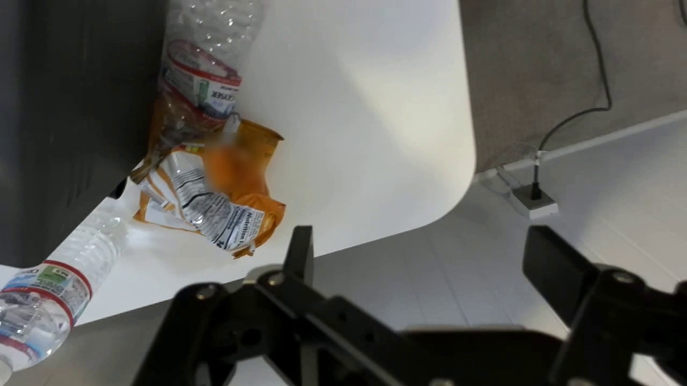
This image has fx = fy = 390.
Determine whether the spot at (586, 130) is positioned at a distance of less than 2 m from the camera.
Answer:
Yep.
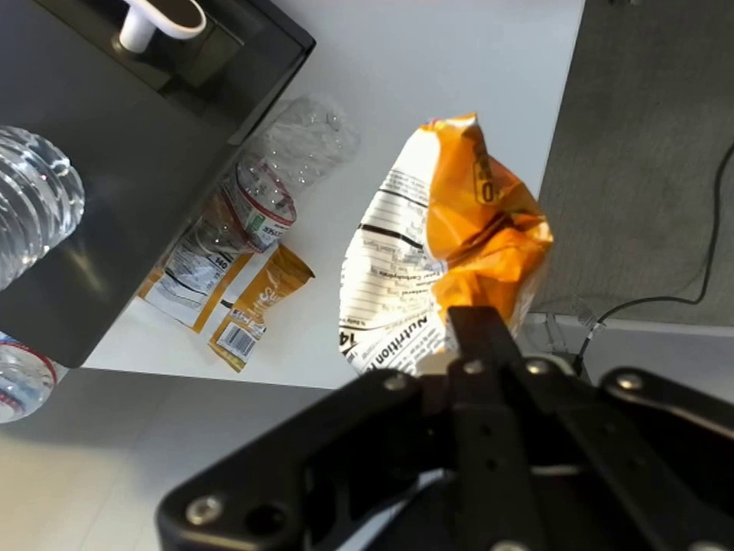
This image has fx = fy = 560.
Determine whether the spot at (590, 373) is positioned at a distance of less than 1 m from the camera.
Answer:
Nope.
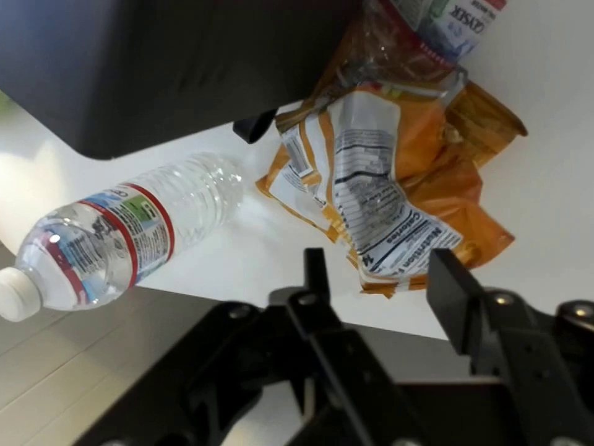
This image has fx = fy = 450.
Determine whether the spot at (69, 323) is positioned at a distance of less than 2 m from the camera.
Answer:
Yep.
